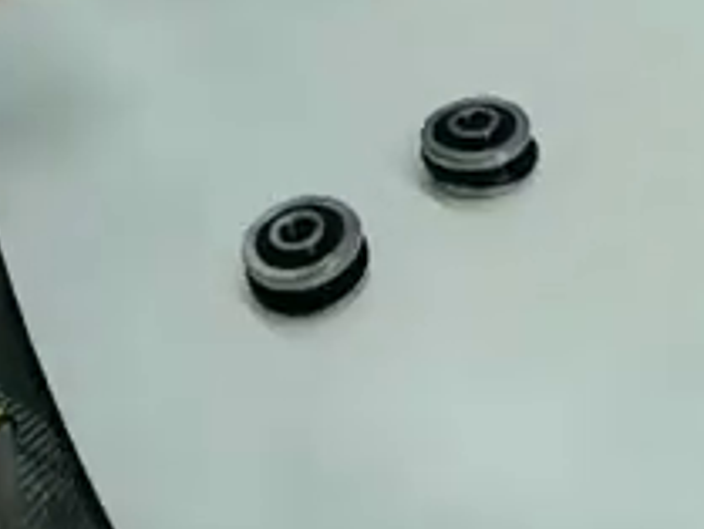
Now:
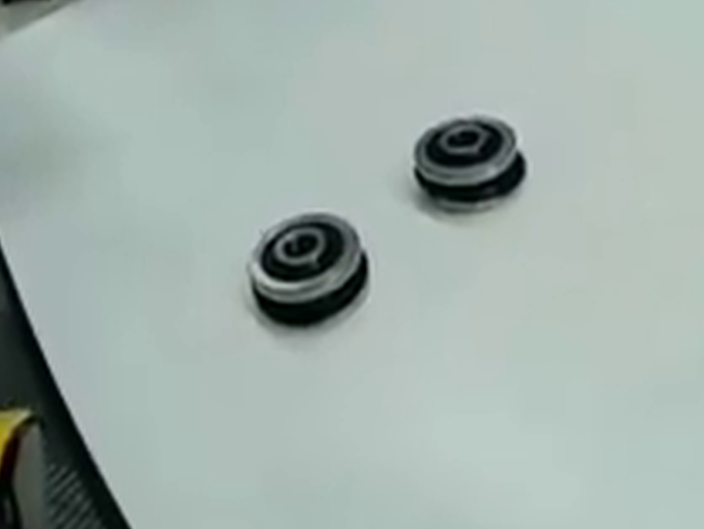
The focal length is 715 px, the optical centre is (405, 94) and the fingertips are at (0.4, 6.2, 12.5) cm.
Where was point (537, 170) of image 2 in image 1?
[547, 155]
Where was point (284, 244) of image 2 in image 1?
[280, 228]
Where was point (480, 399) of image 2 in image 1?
[483, 399]
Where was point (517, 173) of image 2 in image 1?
[529, 159]
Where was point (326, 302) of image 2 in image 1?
[325, 290]
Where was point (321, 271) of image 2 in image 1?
[319, 257]
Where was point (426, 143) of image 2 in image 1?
[434, 124]
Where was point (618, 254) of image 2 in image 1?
[631, 247]
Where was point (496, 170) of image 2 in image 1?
[508, 155]
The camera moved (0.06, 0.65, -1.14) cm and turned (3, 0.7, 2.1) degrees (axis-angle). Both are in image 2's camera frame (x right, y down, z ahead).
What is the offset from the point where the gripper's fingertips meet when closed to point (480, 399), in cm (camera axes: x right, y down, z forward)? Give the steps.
Match in image 1: (483, 399)
Lens distortion: large, but it mostly cancels out here
Corrected for the turn = (483, 399) rotated by (-3, -0.7, -2.1) degrees = (488, 441)
Parallax in y = 441 - 399 = 42 px
Pixels from centre = 441 - 94 = 347 px
Depth = (focal length * move down - pixels from centre * move ahead) / parallax = (715 * 0.65 - 347 * (-1.14)) / 42 = (464.75 - (-395.58)) / 42 = 860.33 / 42 = 20.5 cm
Right of the camera ~ 2.3 cm
Down from the camera ~ 9.4 cm
From the fingertips = (right, down, depth) - fingertips = (2.3, 9.4, 20.5) - (0.4, 6.2, 12.5) = (1.9, 3.2, 8.0) cm
Would closing now pinch that exact spot? no
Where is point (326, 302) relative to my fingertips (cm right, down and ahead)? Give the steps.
Match in image 1: (325, 290)
Lens distortion: small
Corrected for the turn = (325, 290) rotated by (-3, -0.7, -2.1) degrees = (323, 334)
Parallax in y = 334 - 302 = 32 px
Pixels from centre = 334 - 94 = 240 px
Depth = (focal length * move down - pixels from centre * move ahead) / parallax = (715 * 0.65 - 240 * (-1.14)) / 32 = (464.75 - (-273.6)) / 32 = 738.35 / 32 = 23.1 cm
Right of the camera ~ -2.6 cm
Down from the camera ~ 7.0 cm
From the fingertips = (right, down, depth) - fingertips = (-2.6, 7.0, 23.1) - (0.4, 6.2, 12.5) = (-3.0, 0.8, 10.6) cm
Would closing now pinch that exact spot? no
